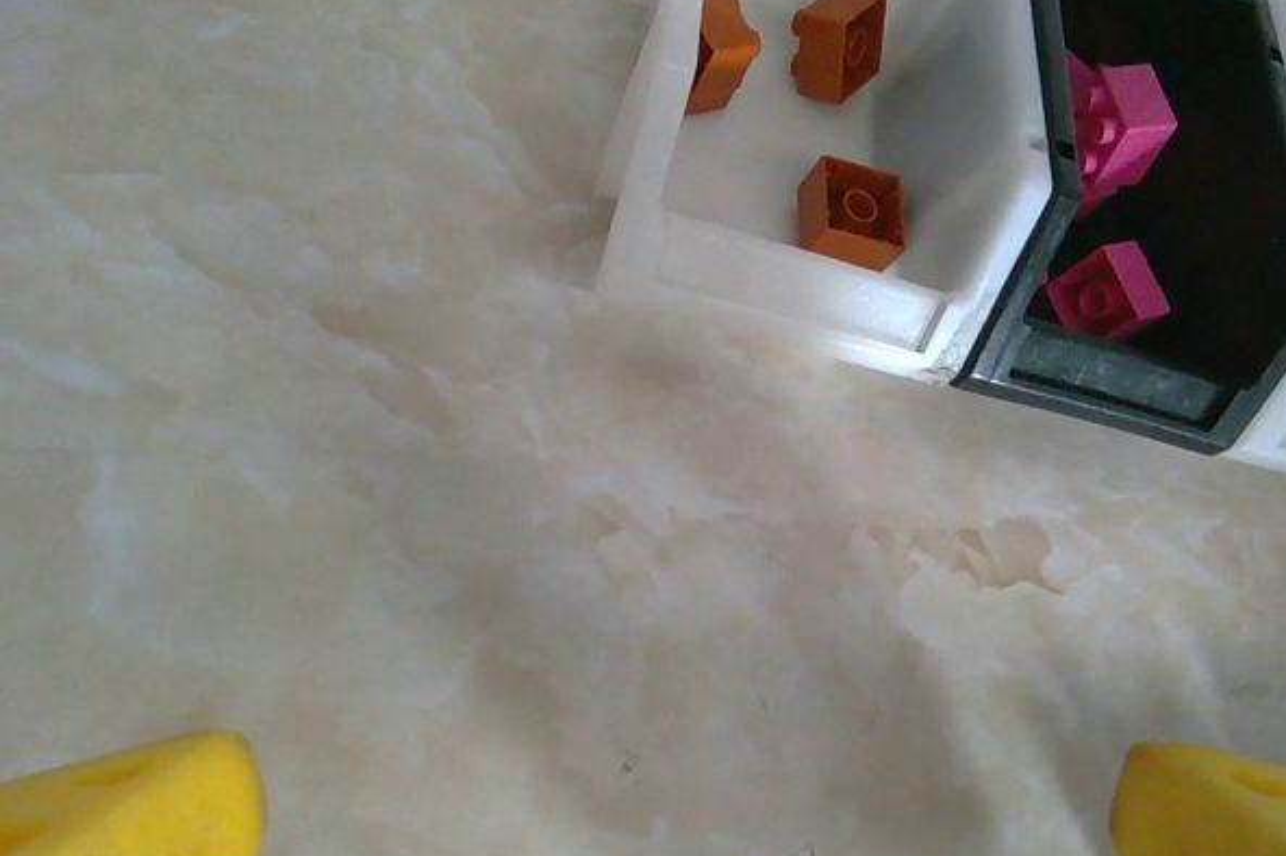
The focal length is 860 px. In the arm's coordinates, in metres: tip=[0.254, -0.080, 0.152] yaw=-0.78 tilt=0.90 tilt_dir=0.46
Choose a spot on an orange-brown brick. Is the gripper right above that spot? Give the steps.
Orange-brown brick: at (730, 44)
Where the gripper would land: (475, 798)
Offset right in the picture: about 0.056 m
Offset up in the picture: about 0.235 m
Picture right, in the arm's axes = (cos(yaw), sin(yaw)) = (cos(-0.78), sin(-0.78)) = (0.711, -0.703)
Picture up, in the arm's axes = (-sin(yaw), cos(yaw)) = (0.703, 0.711)
Move = offset right * picture right + offset up * picture up = 0.056 * (0.711, -0.703) + 0.235 * (0.703, 0.711) = (0.205, 0.128) m
Target = tip + move = (0.254, -0.080) + (0.205, 0.128) = (0.459, 0.048) m
Length of the move = sqrt(0.205^2 + 0.128^2) = 0.242 m
Lined up (within 0.02 m)? 0.242 >= 0.02, so no
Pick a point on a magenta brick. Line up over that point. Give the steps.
Magenta brick: at (1108, 298)
Where the gripper would land: (475, 798)
Offset right in the picture: about 0.215 m
Offset up in the picture: about 0.178 m
Picture right, in the arm's axes = (cos(yaw), sin(yaw)) = (cos(-0.78), sin(-0.78)) = (0.711, -0.703)
Picture up, in the arm's axes = (-sin(yaw), cos(yaw)) = (0.703, 0.711)
Move = offset right * picture right + offset up * picture up = 0.215 * (0.711, -0.703) + 0.178 * (0.703, 0.711) = (0.278, -0.025) m
Target = tip + move = (0.254, -0.080) + (0.278, -0.025) = (0.532, -0.105) m
Length of the move = sqrt(0.278^2 + (-0.025)^2) = 0.279 m
Lined up already (within 0.02 m)? 0.279 >= 0.02, so no
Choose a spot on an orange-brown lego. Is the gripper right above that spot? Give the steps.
Orange-brown lego: at (841, 27)
Where the gripper would land: (475, 798)
Offset right in the picture: about 0.099 m
Offset up in the picture: about 0.260 m
Picture right, in the arm's axes = (cos(yaw), sin(yaw)) = (cos(-0.78), sin(-0.78)) = (0.711, -0.703)
Picture up, in the arm's axes = (-sin(yaw), cos(yaw)) = (0.703, 0.711)
Move = offset right * picture right + offset up * picture up = 0.099 * (0.711, -0.703) + 0.260 * (0.703, 0.711) = (0.253, 0.115) m
Target = tip + move = (0.254, -0.080) + (0.253, 0.115) = (0.507, 0.035) m
Length of the move = sqrt(0.253^2 + 0.115^2) = 0.278 m
Lined up (within 0.02 m)? 0.278 >= 0.02, so no
